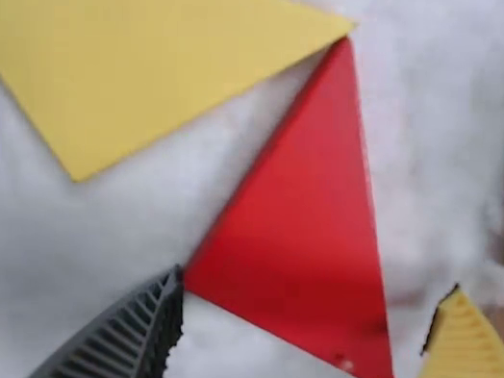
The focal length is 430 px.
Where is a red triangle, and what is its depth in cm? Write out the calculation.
Position in the image: (288, 258)
Opposite edges: (207, 237), (372, 216)
Size in pixels = √((372 - 207)² + (237 - 216)²) = 166 px
True size ≈ 4.0 cm
Distance = focal length · true size / size in pixels = 430 · 4.0 / 166 = 10.4 cm
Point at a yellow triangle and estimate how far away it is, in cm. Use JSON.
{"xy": [108, 61], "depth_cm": 9.0}
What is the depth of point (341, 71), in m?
0.092
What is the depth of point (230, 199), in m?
0.108
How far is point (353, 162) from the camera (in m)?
0.099
